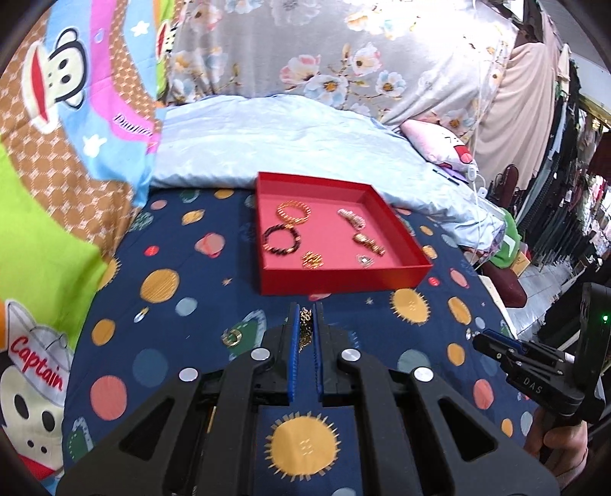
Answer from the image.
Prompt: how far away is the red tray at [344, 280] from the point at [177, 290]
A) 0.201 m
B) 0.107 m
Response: A) 0.201 m

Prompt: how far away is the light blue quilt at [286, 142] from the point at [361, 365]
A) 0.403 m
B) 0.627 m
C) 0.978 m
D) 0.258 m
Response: B) 0.627 m

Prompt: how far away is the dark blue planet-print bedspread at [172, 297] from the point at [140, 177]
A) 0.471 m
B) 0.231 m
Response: B) 0.231 m

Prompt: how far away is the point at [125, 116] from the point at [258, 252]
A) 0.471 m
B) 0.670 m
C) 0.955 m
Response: A) 0.471 m

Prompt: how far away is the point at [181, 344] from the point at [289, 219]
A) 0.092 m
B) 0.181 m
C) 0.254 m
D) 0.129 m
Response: C) 0.254 m

